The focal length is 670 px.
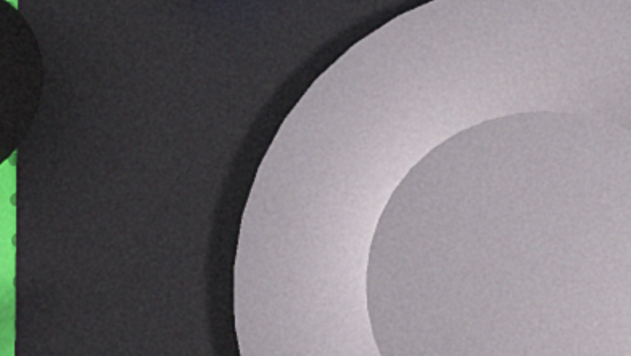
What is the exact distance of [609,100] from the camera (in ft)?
0.856

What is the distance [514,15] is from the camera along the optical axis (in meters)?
0.264

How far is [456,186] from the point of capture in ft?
0.872

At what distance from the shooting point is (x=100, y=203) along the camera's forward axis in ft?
0.944

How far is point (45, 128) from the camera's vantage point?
11.67 inches

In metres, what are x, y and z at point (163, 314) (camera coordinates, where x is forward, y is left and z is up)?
(0.277, 0.063, -0.057)

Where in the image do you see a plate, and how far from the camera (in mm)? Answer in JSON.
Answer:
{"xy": [543, 244], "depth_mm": 258}

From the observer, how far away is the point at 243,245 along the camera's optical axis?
261mm

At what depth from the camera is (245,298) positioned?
10.16 inches

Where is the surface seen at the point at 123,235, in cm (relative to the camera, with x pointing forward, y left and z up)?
(28.4, 8.2, -2.5)

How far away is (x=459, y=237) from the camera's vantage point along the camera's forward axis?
26.2cm
